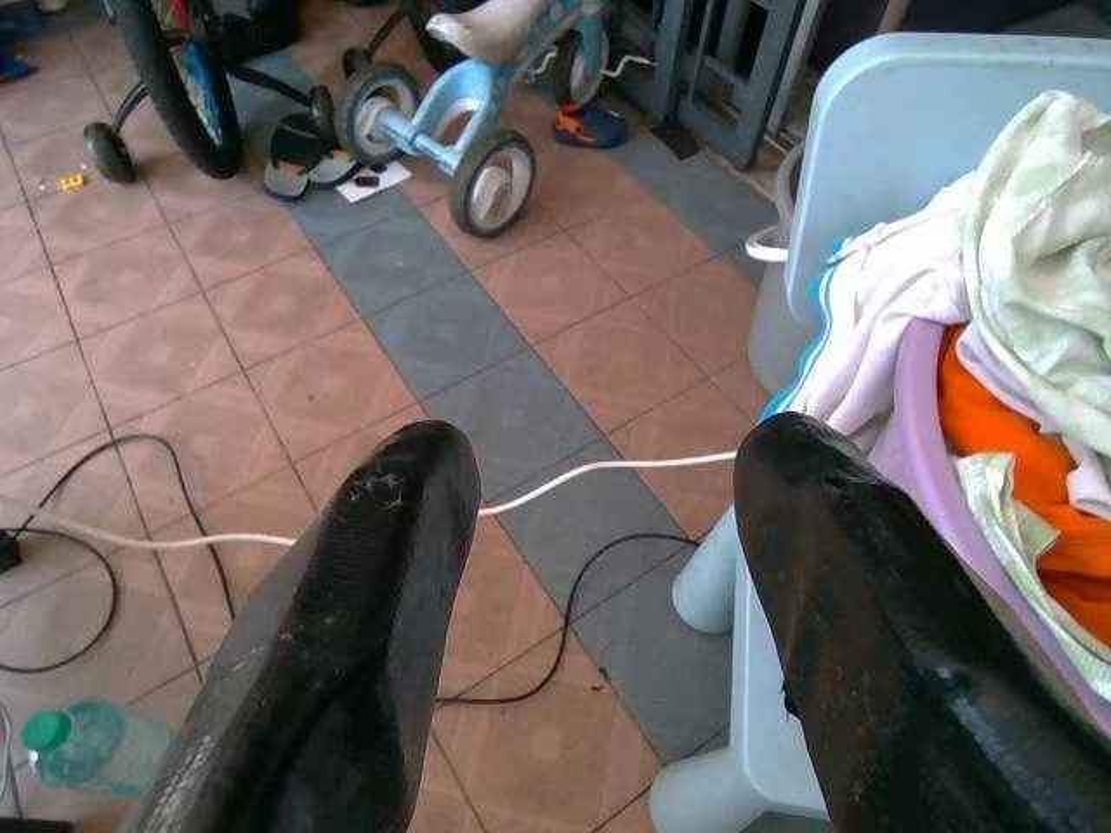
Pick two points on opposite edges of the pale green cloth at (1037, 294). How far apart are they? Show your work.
True size ≈ 13.0 cm
Endpoints: (1037, 99), (1037, 403)
Size in the image = 403 - 99 = 304 px
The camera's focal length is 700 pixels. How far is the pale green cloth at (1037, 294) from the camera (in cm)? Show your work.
Depth = focal length · true size / size in the image = 700 · 13.0 / 304 = 29.9 cm
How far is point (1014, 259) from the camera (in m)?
0.278
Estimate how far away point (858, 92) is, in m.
0.377
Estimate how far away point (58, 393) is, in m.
1.013
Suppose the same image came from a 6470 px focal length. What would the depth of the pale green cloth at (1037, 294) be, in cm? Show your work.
Depth = focal length · true size / size in the image = 6470 · 13.0 / 304 = 276.7 cm
